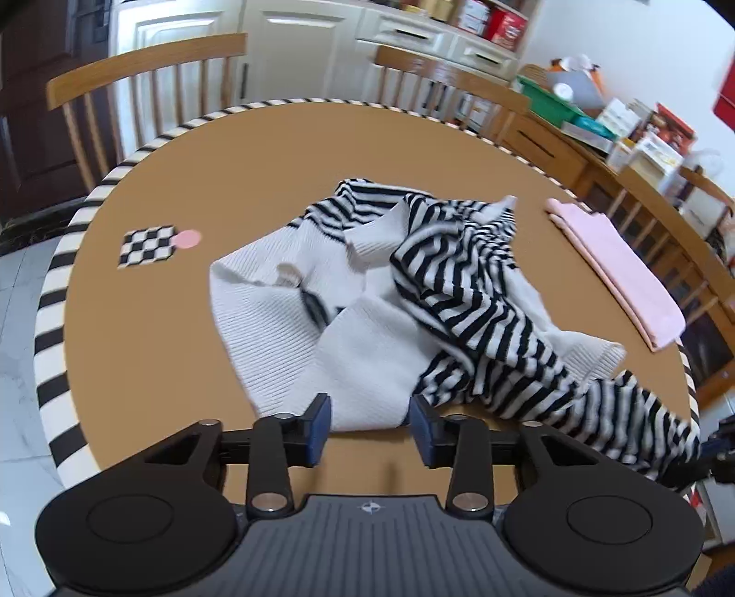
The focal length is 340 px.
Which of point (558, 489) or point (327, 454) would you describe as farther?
point (327, 454)

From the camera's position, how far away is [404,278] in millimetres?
228

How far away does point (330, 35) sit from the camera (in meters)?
0.894

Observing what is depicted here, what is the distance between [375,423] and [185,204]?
0.256 metres

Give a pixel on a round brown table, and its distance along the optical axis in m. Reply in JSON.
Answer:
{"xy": [285, 152], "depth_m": 0.378}

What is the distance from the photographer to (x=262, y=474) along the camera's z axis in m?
0.071

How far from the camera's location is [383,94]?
0.783 metres

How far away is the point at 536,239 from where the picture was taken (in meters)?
0.389

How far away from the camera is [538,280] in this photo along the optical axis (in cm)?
32.9

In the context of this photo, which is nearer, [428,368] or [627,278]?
[428,368]

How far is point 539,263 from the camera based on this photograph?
0.353 meters

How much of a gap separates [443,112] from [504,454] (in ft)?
5.046

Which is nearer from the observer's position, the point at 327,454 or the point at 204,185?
the point at 327,454

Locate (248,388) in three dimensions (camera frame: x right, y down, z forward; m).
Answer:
(-0.066, 0.037, 0.190)

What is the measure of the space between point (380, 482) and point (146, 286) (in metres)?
0.204

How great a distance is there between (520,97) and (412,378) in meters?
0.962

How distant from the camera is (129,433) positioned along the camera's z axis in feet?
0.500

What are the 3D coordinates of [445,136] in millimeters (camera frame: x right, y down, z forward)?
(152, -350, 565)
